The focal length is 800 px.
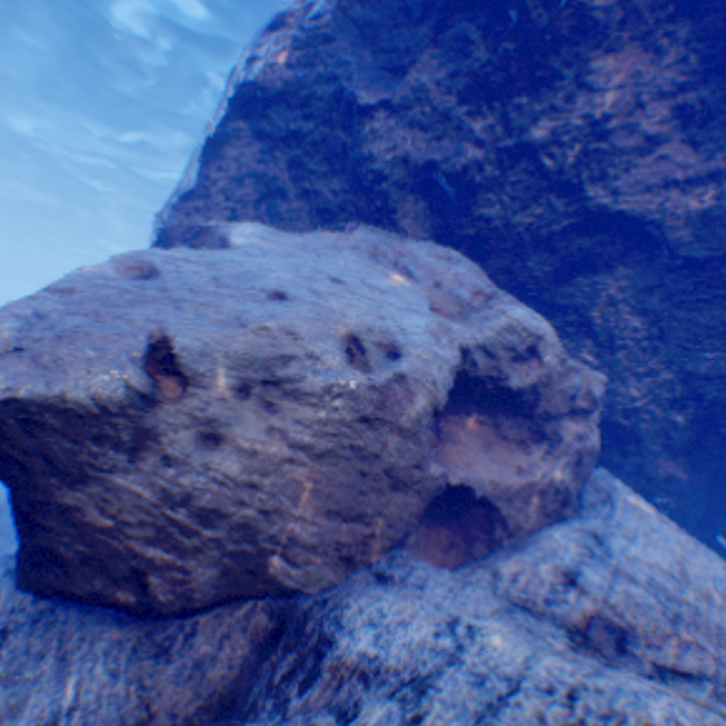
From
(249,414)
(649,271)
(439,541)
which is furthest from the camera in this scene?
(649,271)

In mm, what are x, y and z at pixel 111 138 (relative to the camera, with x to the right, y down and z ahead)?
(-8400, -7499, 26398)

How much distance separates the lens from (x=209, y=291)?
403 centimetres

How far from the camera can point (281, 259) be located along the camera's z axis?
15.2 ft

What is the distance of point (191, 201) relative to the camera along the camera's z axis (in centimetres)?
650

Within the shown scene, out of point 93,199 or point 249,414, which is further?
point 93,199

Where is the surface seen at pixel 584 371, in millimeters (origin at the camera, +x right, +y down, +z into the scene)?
(1509, 51, 5488)

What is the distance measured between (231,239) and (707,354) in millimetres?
3553

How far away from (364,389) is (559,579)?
141 cm

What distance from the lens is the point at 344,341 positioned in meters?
4.11

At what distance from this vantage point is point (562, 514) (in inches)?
202

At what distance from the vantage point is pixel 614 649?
3.68 meters

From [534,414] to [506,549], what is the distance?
913 millimetres

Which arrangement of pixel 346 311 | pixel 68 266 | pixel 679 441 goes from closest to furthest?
pixel 346 311 → pixel 679 441 → pixel 68 266

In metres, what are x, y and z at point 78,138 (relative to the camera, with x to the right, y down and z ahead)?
(-9.73, -7.69, 27.07)

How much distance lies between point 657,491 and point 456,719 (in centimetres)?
461

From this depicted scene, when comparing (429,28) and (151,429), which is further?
(429,28)

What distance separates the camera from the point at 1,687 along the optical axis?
324 centimetres

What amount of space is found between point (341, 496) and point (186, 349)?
1.05 meters

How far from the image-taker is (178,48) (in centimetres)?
1903

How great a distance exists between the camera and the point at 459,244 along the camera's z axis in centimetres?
584

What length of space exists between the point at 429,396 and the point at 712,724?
1.98m

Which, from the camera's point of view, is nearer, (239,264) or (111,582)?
(111,582)
